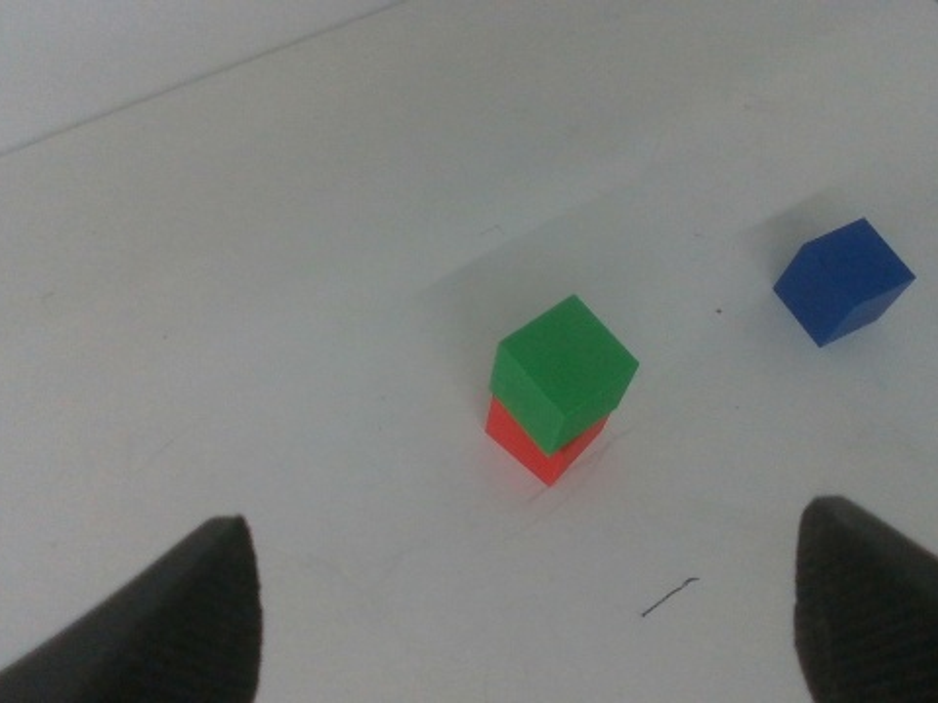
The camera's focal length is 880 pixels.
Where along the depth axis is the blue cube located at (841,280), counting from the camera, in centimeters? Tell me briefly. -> From the lens, the blue cube located at (841,280) is about 52.7 cm away.
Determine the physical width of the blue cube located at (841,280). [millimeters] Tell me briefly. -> In reality, the blue cube located at (841,280) is 72 mm wide.
